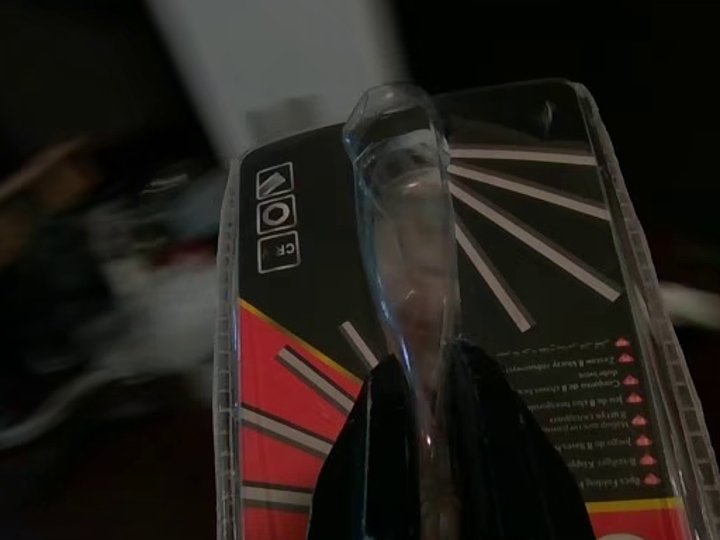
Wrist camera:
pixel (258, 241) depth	142 mm
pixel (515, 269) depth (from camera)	126 mm
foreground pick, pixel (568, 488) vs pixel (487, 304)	pixel (568, 488)
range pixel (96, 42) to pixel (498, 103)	855 mm
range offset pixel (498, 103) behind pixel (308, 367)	20 mm
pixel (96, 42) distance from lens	836 mm
